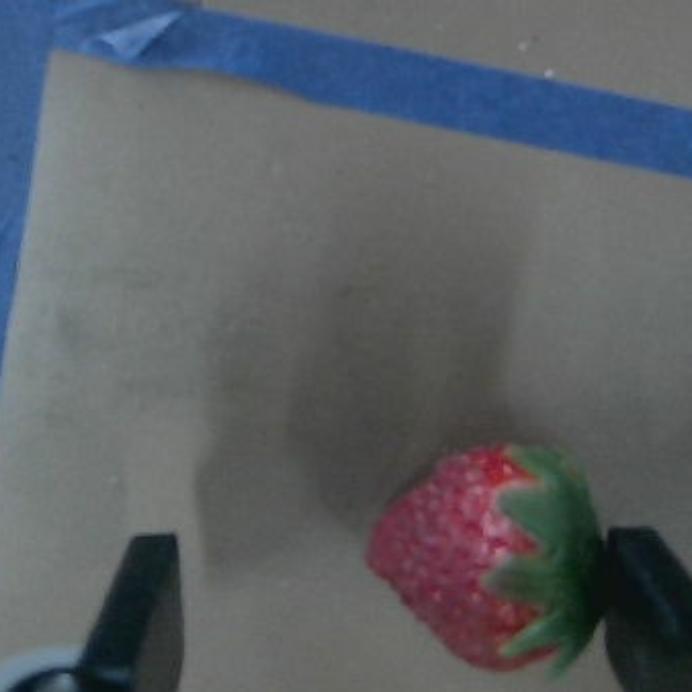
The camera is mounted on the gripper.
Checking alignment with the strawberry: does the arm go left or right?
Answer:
Right.
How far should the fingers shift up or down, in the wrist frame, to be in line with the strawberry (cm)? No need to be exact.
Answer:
Up 2 centimeters.
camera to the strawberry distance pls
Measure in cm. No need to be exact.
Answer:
13 centimeters.
